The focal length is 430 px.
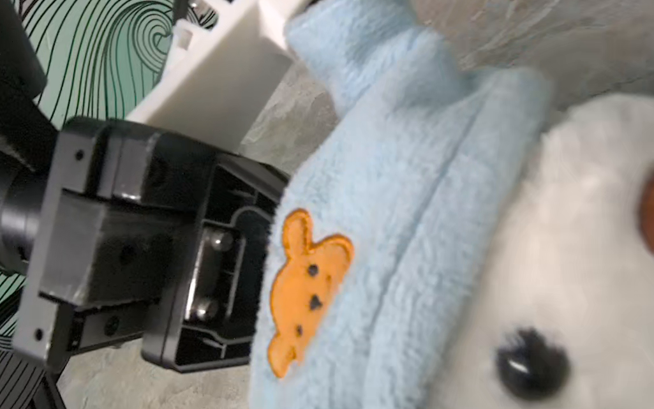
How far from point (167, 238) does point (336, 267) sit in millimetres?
67

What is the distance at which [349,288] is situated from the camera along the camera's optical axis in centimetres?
8.5

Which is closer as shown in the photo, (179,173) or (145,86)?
(179,173)

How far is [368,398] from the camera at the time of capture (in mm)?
77

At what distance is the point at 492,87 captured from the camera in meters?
0.088

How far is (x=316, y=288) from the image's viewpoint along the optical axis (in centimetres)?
9.3

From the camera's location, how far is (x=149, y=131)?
12.0 cm

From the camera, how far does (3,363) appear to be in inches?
24.38

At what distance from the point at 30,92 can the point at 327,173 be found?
125mm

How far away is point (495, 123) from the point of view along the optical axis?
7.9cm

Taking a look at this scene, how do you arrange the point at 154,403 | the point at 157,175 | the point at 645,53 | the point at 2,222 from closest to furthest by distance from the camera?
the point at 157,175
the point at 2,222
the point at 645,53
the point at 154,403

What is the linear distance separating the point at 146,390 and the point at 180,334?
373 mm

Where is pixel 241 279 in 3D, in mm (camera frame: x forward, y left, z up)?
(142, 26, -23)

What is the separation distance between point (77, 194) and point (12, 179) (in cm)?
5.9

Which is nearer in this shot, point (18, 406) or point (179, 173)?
point (179, 173)

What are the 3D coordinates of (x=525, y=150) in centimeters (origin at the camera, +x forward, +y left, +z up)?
(7.6, -3.7, 0.9)

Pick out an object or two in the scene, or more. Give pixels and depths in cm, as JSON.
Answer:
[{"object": "hoodie", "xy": [373, 233], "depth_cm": 8.5}]

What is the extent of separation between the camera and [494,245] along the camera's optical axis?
0.075 metres
